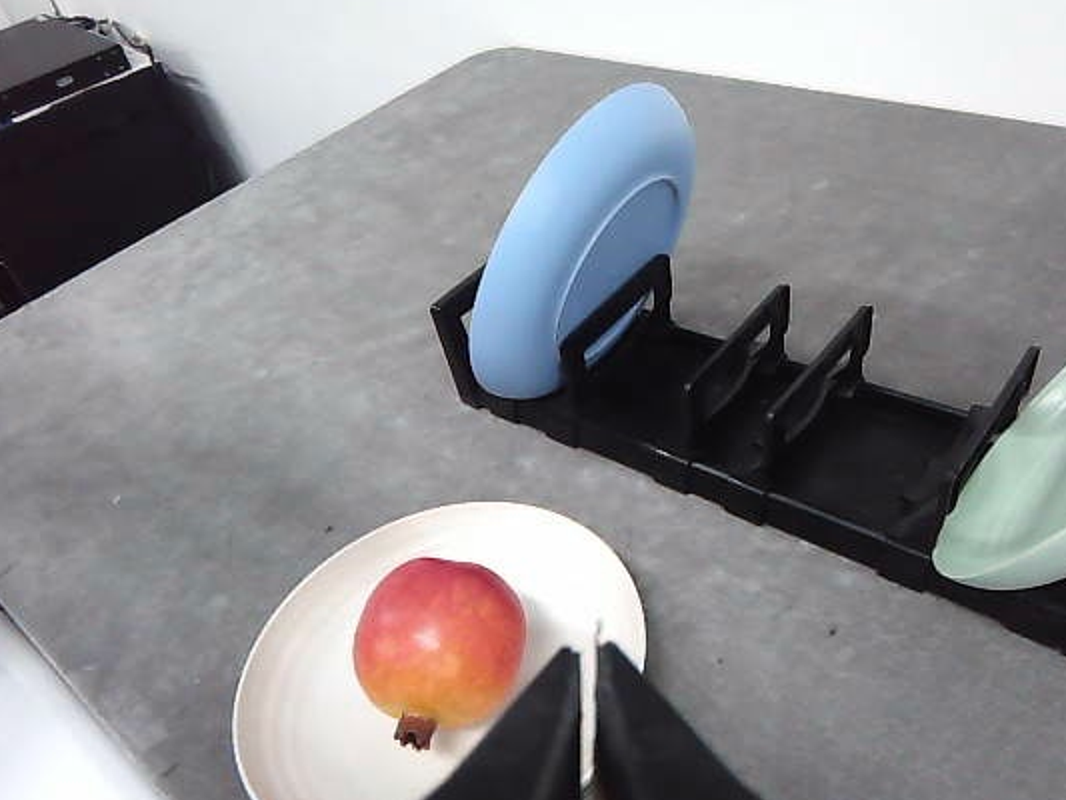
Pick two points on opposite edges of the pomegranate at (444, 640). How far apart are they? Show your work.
True size: about 8.0 cm
Edge pixels: (369, 699), (511, 589)
Apparent size = sqrt((511 - 369)^2 + (699 - 589)^2) = 180 px
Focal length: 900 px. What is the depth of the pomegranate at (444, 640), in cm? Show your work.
Depth = focal length * true size / apparent size = 900 * 8.0 / 180 = 40.0 cm
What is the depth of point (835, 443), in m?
0.523
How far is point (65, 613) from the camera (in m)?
0.537
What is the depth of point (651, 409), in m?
0.566
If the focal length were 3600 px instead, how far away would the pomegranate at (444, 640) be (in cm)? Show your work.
Depth = focal length * true size / apparent size = 3600 * 8.0 / 180 = 160.0 cm
